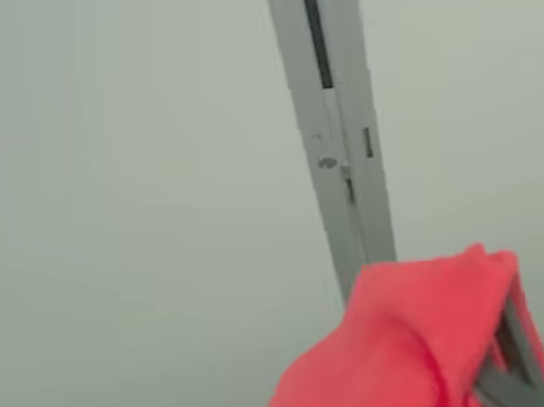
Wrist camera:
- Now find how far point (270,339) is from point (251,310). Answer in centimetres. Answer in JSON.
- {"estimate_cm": 5.2}
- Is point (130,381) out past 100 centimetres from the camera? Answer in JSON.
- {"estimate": false}
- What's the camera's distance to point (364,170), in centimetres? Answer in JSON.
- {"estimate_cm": 68.5}
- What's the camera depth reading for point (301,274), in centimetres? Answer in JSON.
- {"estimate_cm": 72.4}
